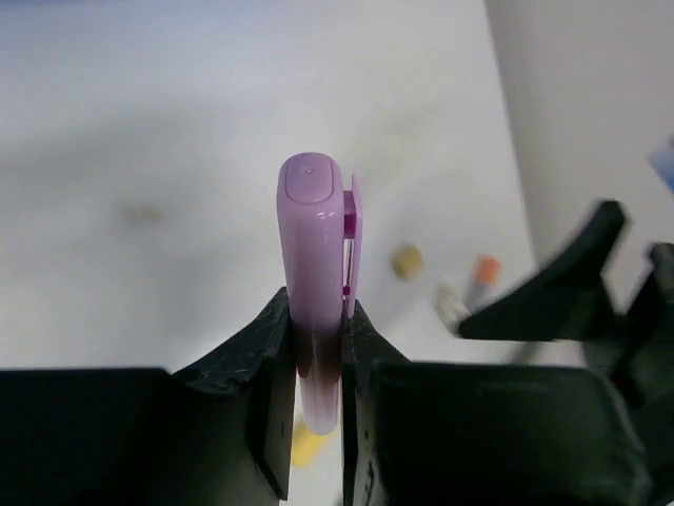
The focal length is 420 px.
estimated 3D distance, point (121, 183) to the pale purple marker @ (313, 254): 0.214 m
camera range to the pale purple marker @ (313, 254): 0.091 m
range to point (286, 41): 0.343 m
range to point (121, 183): 0.256 m
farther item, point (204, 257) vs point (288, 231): point (204, 257)
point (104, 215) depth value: 0.249 m
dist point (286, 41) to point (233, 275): 0.200 m
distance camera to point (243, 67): 0.315 m
